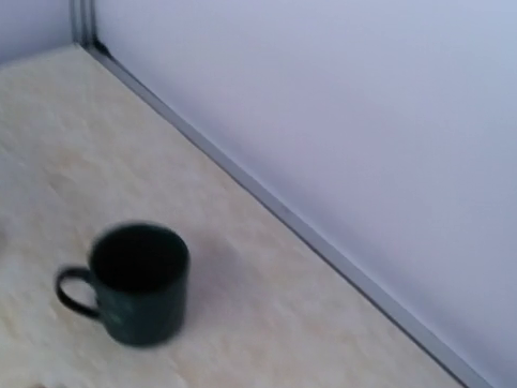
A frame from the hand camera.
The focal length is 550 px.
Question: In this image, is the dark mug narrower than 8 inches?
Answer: Yep

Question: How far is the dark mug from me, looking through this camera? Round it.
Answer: 21 inches

